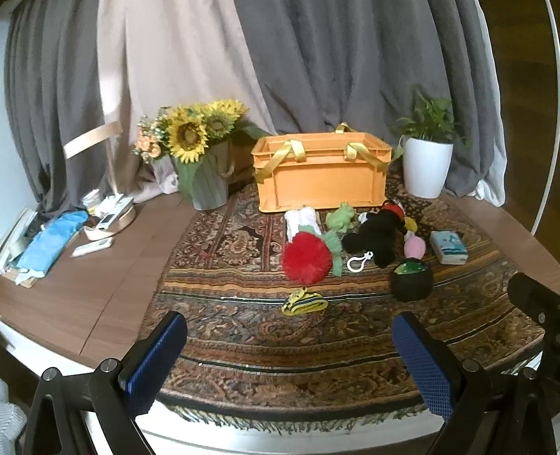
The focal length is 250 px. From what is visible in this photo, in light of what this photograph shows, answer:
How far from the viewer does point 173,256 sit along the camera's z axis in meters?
0.455

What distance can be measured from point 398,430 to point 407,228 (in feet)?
1.165

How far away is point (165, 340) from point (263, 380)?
199mm

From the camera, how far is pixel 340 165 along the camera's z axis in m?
0.491

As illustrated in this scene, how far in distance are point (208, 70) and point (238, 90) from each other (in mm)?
109

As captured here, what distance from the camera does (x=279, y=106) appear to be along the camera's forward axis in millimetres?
685

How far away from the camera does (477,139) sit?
0.459 m

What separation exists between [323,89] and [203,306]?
595 millimetres

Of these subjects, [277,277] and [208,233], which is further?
[208,233]

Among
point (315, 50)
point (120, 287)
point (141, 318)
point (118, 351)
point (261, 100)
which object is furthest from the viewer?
point (261, 100)

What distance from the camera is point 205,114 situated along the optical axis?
0.472 meters

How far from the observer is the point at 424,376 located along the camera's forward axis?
66 mm

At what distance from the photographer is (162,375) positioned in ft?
0.244

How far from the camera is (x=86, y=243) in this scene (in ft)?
1.802

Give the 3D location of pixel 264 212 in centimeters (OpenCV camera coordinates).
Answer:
(-3.4, -3.3, 54.4)

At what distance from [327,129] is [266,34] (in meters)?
0.327

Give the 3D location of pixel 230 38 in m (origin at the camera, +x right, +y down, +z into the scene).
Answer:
(-0.143, -0.532, 0.539)

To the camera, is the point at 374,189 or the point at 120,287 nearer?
the point at 120,287

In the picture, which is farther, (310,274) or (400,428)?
(310,274)

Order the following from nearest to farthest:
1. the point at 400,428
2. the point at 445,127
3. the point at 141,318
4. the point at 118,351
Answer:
the point at 400,428
the point at 118,351
the point at 141,318
the point at 445,127

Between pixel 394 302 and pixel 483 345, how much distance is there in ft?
0.484

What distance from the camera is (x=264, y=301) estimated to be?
337 millimetres

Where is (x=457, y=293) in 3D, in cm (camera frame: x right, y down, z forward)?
(26.5, 9.6, 29.4)
